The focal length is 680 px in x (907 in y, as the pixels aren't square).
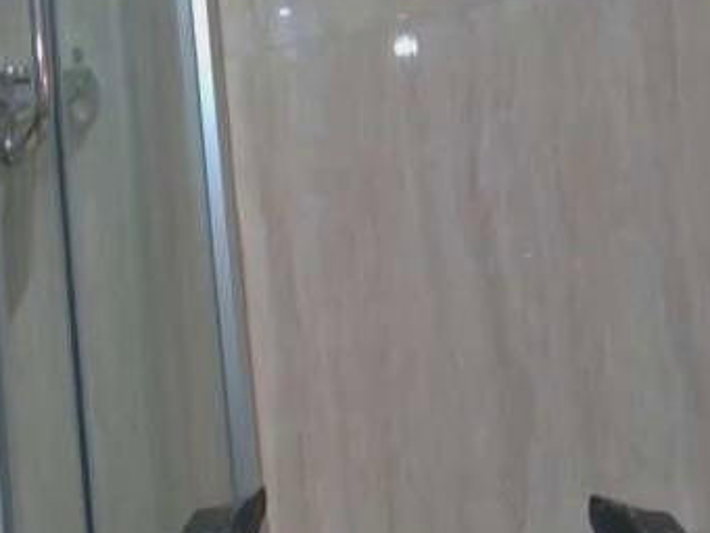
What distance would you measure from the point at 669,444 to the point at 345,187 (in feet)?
1.674

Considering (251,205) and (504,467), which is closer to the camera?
(504,467)

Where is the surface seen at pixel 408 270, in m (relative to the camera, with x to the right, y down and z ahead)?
(0.073, 0.005, 0.944)

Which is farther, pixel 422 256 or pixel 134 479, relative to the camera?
pixel 422 256

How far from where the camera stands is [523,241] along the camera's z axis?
91.9 centimetres

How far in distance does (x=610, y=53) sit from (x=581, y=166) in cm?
12.6

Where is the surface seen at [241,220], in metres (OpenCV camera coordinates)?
(-0.166, -0.049, 0.997)

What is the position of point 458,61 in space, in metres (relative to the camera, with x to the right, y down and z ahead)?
(0.145, -0.217, 0.961)

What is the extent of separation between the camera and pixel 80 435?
0.582m

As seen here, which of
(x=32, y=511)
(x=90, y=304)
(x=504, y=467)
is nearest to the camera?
(x=32, y=511)

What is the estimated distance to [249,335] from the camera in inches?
38.40

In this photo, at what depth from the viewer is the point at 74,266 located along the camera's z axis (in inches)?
23.93

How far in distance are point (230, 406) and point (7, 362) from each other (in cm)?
39.6

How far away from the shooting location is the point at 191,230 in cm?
89.2

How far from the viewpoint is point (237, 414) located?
3.006 ft

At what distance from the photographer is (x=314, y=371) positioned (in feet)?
3.113

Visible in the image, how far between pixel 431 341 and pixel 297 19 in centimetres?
40.4

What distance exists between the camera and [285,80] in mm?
1005

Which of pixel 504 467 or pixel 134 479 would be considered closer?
pixel 134 479

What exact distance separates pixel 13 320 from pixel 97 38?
25.3 cm

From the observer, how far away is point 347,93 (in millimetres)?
986

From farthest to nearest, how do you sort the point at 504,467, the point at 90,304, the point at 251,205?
the point at 251,205 > the point at 504,467 > the point at 90,304
